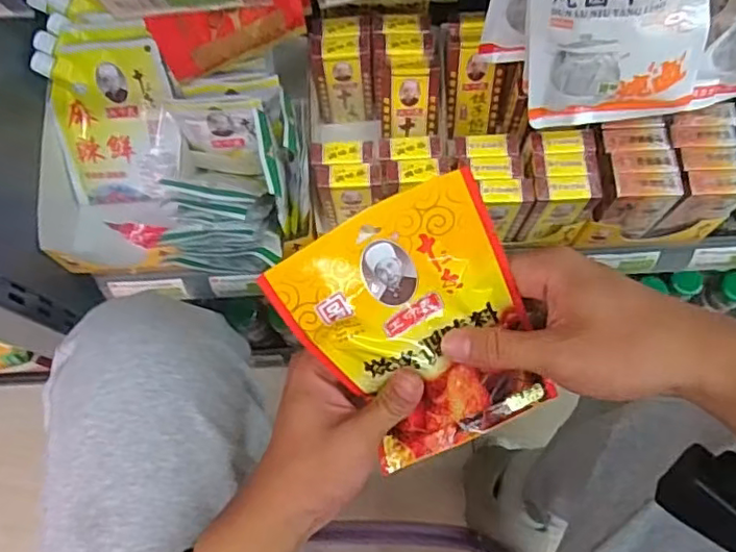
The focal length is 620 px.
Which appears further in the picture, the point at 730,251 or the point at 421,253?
the point at 730,251

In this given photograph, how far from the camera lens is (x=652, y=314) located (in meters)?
0.296

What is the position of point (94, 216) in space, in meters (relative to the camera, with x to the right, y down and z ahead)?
(-0.313, -0.069, 0.712)

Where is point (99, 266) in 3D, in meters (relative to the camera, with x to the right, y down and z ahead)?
(-0.290, -0.011, 0.672)

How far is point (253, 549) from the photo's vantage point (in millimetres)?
346

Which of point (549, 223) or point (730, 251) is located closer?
point (549, 223)

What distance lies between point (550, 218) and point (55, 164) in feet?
1.707

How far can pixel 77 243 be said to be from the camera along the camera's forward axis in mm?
706

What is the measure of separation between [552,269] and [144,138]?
1.605ft

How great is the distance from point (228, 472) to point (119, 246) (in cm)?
40.3

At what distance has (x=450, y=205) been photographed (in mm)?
316

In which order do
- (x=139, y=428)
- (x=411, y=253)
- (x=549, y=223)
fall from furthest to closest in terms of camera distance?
(x=549, y=223) > (x=139, y=428) > (x=411, y=253)

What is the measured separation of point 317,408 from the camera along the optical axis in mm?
359

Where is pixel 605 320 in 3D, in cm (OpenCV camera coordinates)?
(11.5, 2.2, 30.3)

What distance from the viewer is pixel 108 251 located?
2.371 feet

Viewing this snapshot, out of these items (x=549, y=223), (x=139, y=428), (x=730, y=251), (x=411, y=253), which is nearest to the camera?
(x=411, y=253)

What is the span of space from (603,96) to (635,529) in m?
0.315

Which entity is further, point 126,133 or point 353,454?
point 126,133

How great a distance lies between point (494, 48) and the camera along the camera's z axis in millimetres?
521

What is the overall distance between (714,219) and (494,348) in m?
0.415

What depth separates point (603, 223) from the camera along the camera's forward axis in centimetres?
61.7

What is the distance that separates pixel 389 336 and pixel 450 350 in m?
0.035

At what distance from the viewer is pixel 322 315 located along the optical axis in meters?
0.324
